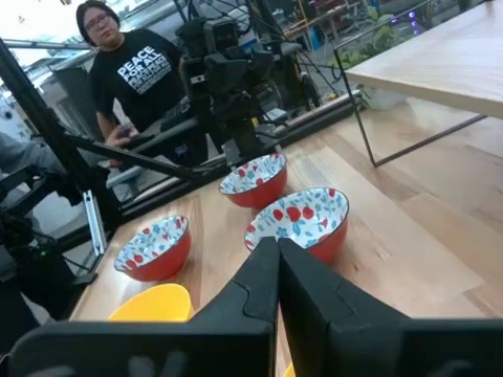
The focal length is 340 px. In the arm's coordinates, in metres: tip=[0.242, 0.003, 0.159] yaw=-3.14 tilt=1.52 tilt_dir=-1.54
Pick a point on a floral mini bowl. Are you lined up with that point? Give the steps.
Floral mini bowl: at (261, 190)
Where the gripper would land, going straight down: below the image
Offset right in the image ≈ -0.041 m
Offset up in the image ≈ 0.370 m
Image right, in the arm's axes = (cos(yaw), sin(yaw)) = (cos(-3.14), sin(-3.14)) = (-1.000, -0.002)
Image up, in the arm's axes = (-sin(yaw), cos(yaw)) = (0.002, -1.000)
Move = offset right × image right + offset up × image up = -0.041 × (-1.000, -0.002) + 0.370 × (0.002, -1.000) = (0.042, -0.370) m
New position = tip + move = (0.242, 0.003) + (0.042, -0.370) = (0.284, -0.367) m
Length of the move = √(0.042² + (-0.370)²) = 0.372 m
Lined up (within 0.02 m)? 0.372 ≥ 0.02, so no
